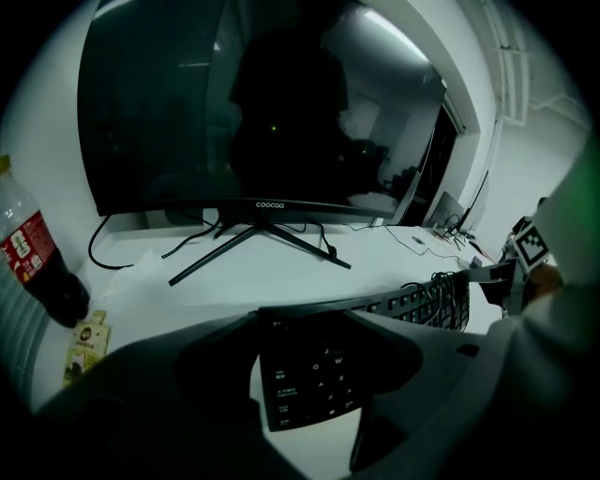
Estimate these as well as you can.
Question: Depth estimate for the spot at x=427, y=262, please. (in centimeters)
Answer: 38.1 centimeters

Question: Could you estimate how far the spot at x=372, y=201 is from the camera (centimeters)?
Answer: 27.1 centimeters

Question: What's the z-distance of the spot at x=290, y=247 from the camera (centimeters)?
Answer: 31.5 centimeters

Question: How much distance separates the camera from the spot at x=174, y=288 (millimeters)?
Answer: 173 millimeters

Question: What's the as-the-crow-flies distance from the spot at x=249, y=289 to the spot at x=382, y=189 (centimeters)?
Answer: 30.9 centimeters

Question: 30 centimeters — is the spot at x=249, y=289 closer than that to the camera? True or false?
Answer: True

